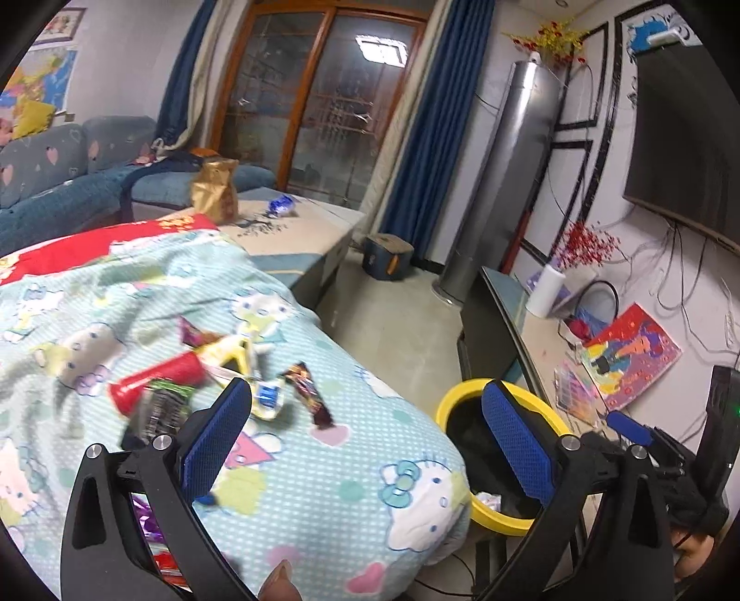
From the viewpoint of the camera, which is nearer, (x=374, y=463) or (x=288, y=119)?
(x=374, y=463)

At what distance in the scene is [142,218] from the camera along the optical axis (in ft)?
4.565

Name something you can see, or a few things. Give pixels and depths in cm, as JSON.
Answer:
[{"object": "patterned blanket", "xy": [324, 463], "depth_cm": 19.8}, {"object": "dark brown snack wrapper", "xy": [310, 400], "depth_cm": 24.5}, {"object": "red tube-like packet", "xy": [163, 373], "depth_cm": 19.2}, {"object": "yellow-and-white packet", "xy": [236, 356], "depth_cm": 23.9}]

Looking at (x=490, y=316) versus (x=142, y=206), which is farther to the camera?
(x=142, y=206)

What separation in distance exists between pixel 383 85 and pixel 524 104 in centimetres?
118.5

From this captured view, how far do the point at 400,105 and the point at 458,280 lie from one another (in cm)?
129.3

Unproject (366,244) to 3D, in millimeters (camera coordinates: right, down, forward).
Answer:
(-10, -405, 1923)

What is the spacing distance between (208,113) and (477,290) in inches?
105.59

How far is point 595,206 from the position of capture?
0.959 metres

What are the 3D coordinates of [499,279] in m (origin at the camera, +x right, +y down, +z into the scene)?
(0.606, -0.115, 1.213)

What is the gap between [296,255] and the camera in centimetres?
87.3

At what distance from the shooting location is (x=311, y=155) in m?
2.208

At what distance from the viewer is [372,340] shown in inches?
51.89

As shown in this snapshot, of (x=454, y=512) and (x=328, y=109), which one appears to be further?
(x=328, y=109)

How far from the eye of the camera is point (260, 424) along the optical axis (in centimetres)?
21.0

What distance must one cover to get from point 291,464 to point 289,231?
0.977m

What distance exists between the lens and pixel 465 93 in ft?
4.909

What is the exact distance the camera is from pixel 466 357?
1.247 metres
